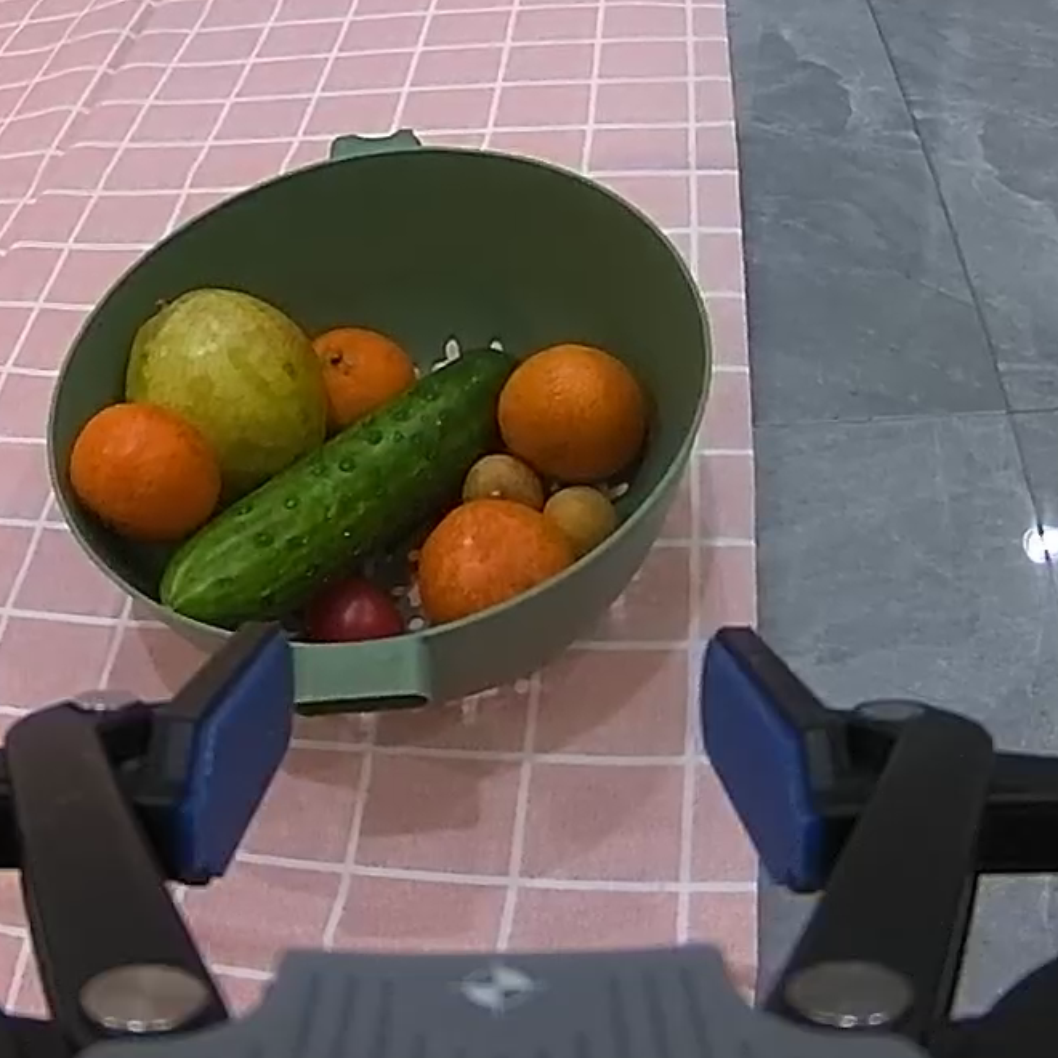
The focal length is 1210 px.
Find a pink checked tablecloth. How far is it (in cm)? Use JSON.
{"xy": [135, 58], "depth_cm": 65.3}
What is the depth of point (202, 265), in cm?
40.4
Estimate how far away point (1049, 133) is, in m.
1.166
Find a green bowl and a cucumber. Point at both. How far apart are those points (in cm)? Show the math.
Green bowl: pixel (616, 234), depth ≈ 38.4 cm
Cucumber: pixel (343, 491), depth ≈ 35.0 cm
Difference across the image ≈ 11.4 cm
Depth difference = 38.4 − 35.0 = 3.4 cm
Distance = √(difference across the image² + depth difference²) = √(11.4² + 3.4²) = 11.9 cm
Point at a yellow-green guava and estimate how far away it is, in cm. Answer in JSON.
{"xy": [226, 366], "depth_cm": 35.5}
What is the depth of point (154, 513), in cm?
32.1
